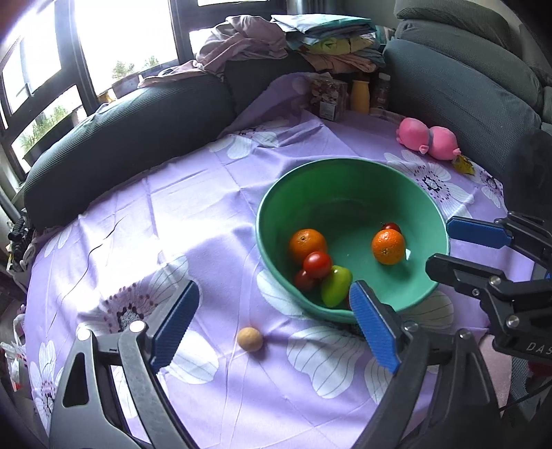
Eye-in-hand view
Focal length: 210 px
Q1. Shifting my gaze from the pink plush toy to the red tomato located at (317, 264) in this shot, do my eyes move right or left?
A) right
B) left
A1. B)

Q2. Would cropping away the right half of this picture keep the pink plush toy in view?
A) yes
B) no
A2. B)

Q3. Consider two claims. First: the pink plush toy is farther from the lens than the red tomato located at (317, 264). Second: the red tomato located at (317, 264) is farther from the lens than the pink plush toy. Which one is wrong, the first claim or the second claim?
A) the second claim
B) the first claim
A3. A)

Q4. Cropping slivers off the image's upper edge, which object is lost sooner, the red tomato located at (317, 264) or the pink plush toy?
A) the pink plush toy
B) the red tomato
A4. A)

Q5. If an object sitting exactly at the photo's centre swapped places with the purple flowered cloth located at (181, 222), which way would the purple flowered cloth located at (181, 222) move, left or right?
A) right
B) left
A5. A)

